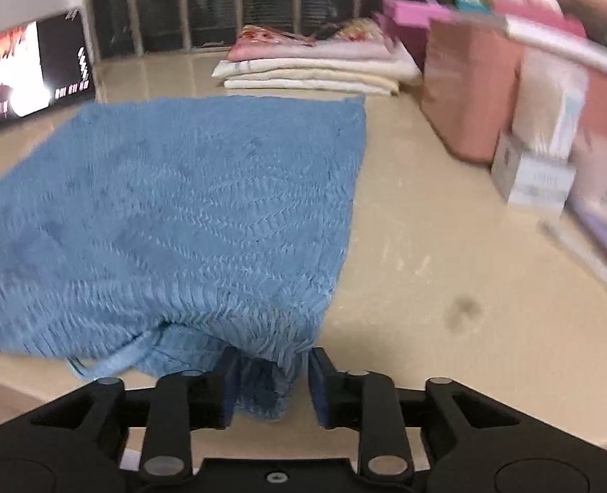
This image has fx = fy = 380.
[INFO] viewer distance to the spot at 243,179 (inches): 11.6
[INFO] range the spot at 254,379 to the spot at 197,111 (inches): 14.5
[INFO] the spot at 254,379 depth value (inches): 5.7
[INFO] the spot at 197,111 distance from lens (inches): 16.7
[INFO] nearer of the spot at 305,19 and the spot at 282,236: spot at 282,236
